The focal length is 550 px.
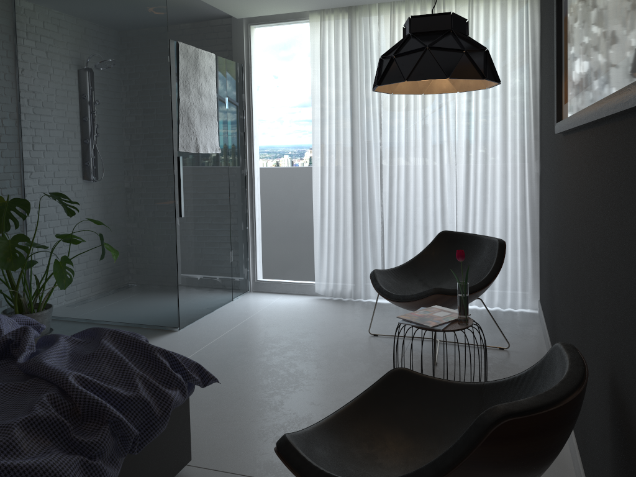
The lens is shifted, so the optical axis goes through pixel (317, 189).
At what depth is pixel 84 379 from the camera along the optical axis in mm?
1648

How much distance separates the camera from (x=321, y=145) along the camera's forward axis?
15.4 feet

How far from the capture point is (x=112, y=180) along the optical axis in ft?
13.5

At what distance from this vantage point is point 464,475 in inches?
46.9

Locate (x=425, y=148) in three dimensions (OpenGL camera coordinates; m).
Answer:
(0.87, 0.33, -4.44)

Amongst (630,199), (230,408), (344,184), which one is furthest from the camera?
(344,184)

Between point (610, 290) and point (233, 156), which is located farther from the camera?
point (233, 156)

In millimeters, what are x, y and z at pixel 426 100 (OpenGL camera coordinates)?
(876, 717, -4436)

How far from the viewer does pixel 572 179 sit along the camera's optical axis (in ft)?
7.47

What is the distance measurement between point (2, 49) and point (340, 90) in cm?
266

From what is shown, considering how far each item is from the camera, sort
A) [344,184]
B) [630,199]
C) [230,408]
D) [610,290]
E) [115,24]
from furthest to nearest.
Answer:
[344,184], [115,24], [230,408], [610,290], [630,199]

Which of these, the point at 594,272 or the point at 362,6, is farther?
the point at 362,6

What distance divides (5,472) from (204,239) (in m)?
3.04

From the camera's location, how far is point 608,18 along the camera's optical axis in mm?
1473

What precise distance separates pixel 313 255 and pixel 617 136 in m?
3.74

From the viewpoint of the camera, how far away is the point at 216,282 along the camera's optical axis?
453 cm

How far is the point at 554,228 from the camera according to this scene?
3084mm

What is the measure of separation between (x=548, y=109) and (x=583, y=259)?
1.76 metres

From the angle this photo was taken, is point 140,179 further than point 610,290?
Yes

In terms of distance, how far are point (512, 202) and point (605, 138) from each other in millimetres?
2830

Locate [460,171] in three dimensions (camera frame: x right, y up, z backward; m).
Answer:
(1.15, 0.14, -4.41)

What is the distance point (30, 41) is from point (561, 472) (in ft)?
14.6

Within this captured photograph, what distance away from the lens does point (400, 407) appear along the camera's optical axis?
1931mm
